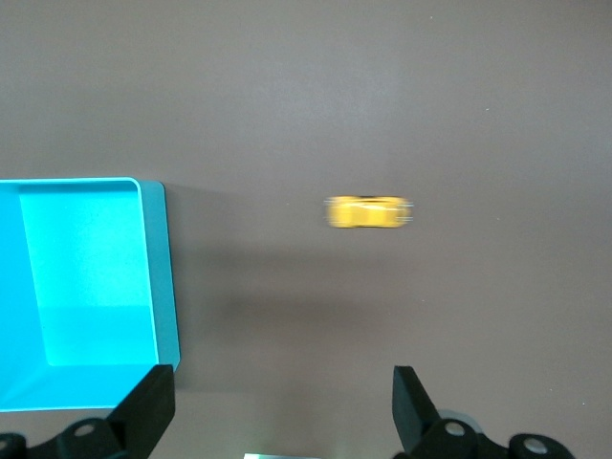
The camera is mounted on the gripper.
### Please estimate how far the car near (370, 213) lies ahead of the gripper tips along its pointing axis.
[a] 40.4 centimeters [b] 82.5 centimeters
[a] 40.4 centimeters

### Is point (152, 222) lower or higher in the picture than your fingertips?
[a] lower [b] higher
[b] higher

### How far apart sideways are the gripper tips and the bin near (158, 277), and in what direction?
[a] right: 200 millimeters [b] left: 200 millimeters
[b] left: 200 millimeters

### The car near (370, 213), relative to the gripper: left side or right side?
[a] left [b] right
[b] right

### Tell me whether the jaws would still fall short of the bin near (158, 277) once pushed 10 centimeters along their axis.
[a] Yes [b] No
[a] Yes

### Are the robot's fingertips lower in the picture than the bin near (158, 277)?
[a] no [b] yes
[b] yes

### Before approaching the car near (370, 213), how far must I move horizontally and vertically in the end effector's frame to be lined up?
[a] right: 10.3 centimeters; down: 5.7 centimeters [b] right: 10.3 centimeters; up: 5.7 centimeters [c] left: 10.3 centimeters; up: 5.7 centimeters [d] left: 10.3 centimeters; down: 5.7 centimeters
[b] right: 10.3 centimeters; up: 5.7 centimeters

